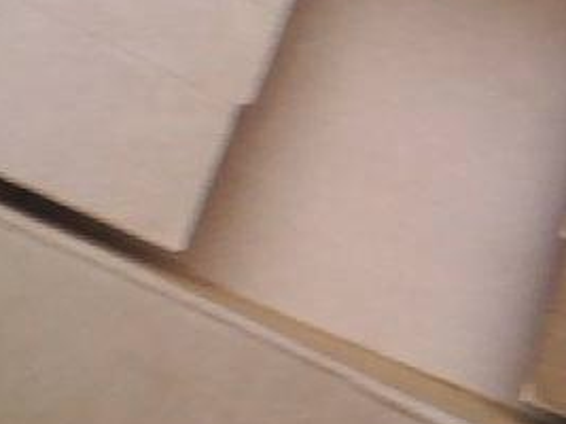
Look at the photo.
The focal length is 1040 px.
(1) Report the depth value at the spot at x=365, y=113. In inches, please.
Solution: roughly 16.8 in
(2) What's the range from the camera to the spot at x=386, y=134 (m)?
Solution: roughly 0.424 m
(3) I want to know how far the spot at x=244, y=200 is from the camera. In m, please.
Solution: roughly 0.425 m
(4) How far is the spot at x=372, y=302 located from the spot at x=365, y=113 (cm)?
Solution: roughly 7.7 cm
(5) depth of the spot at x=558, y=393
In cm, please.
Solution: roughly 36.6 cm
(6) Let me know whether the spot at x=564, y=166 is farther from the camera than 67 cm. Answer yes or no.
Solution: no
